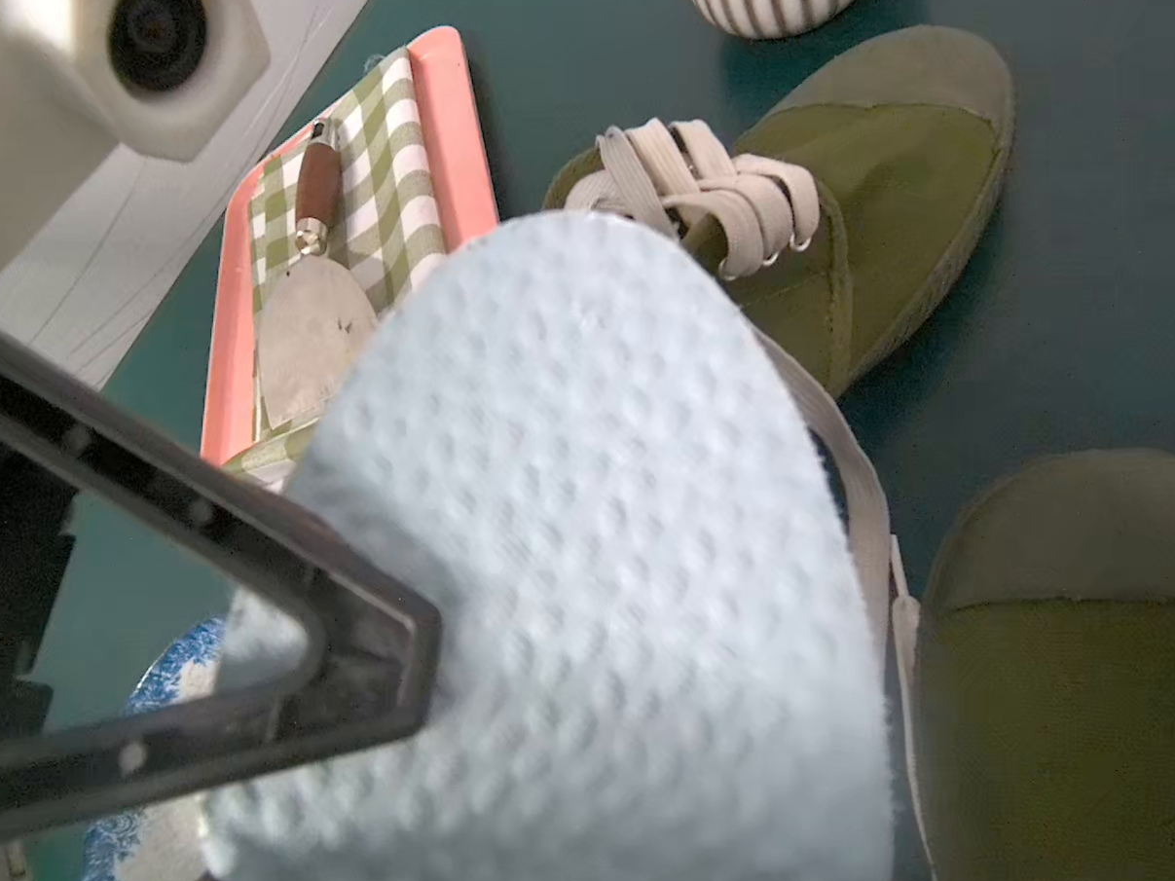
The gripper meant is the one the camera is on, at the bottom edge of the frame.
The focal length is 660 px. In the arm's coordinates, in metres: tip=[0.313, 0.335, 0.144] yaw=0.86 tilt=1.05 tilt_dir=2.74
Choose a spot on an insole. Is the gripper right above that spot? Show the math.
Insole: pixel (579, 519)
Spot straight below the gripper: (751, 876)
Error right in the image ≈ 0.018 m (measured parallel to the ground, though from here the point appears left of the landing spot)
Error up in the image ≈ 0.033 m
Image right, in the arm's axes = (cos(yaw), sin(yaw)) = (cos(0.86), sin(0.86)) = (0.652, 0.758)
Image up, in the arm's axes = (-sin(yaw), cos(yaw)) = (-0.758, 0.652)
Move = error right × image right + error up × image up = 0.018 × (0.652, 0.758) + 0.033 × (-0.758, 0.652) = (-0.013, 0.035) m
Target = tip + move = (0.313, 0.335) + (-0.013, 0.035) = (0.300, 0.370) m
Length of the move = √((-0.013)² + 0.035²) = 0.037 m
Lined up (within 0.02 m)? 0.037 ≥ 0.02, so no
